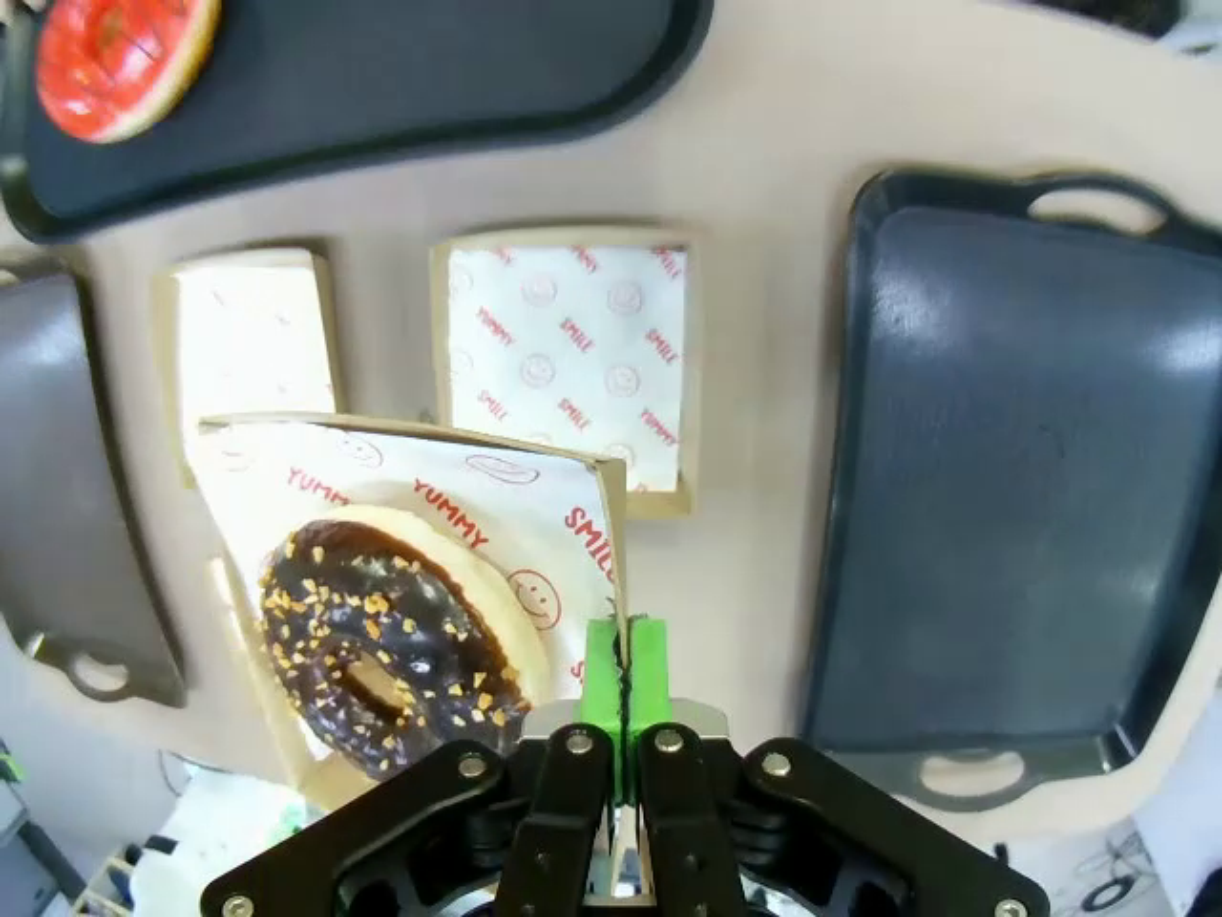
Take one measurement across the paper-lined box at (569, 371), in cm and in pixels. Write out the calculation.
True span ≈ 14.2 cm
Edges: (438, 371), (697, 371)
Span in the image = 697 − 438 = 259 px
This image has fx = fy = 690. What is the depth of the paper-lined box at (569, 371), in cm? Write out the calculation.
Distance from the camera = focal length × true span / span in the image = 690 × 14.2 / 259 = 37.8 cm
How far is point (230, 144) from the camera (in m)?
0.335
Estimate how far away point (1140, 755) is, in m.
0.422
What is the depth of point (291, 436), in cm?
14.8
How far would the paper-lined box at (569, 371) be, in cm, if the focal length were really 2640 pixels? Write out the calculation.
Distance from the camera = focal length × true span / span in the image = 2640 × 14.2 / 259 = 144.7 cm
